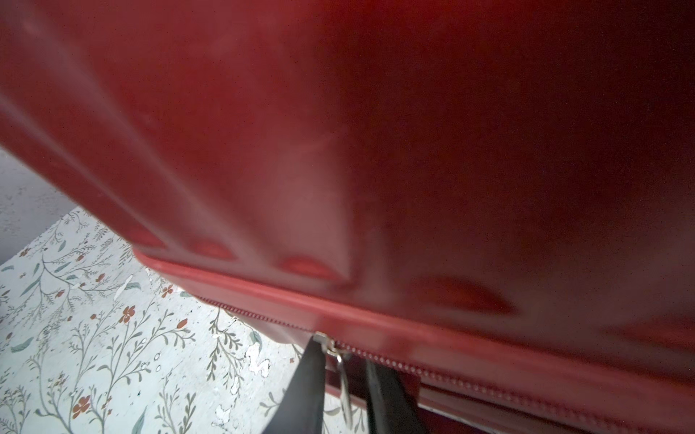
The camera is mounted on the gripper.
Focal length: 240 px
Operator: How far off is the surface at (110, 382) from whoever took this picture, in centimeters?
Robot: 23.2
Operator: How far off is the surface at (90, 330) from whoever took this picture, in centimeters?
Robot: 27.9
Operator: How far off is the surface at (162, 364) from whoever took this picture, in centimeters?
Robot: 23.0
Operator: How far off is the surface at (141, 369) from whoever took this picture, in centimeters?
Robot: 23.2
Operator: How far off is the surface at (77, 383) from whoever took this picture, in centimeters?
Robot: 24.1
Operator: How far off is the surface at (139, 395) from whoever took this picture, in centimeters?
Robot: 21.7
